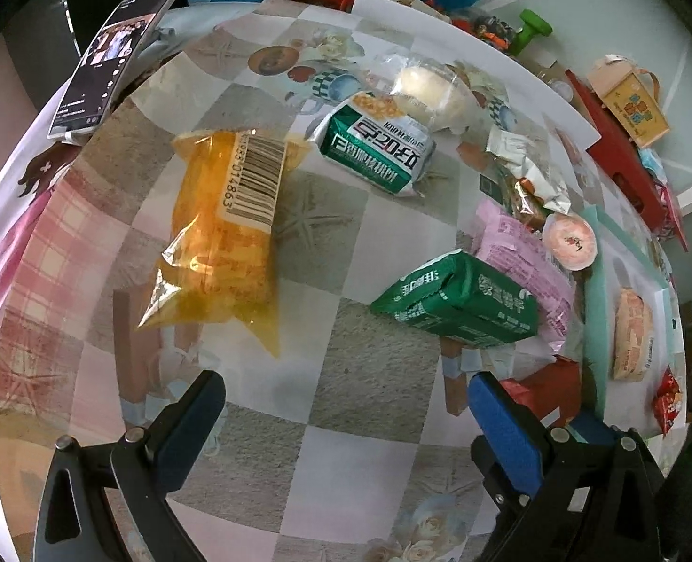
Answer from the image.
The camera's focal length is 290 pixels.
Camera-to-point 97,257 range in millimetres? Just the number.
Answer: 109
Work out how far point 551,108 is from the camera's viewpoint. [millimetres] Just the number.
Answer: 279
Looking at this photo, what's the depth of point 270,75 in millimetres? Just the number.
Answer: 180
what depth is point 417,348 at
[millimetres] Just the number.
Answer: 149
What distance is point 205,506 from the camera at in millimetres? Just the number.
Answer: 100
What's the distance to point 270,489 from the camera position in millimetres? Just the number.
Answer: 111
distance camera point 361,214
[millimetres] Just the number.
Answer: 162
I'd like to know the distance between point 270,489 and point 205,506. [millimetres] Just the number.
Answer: 38
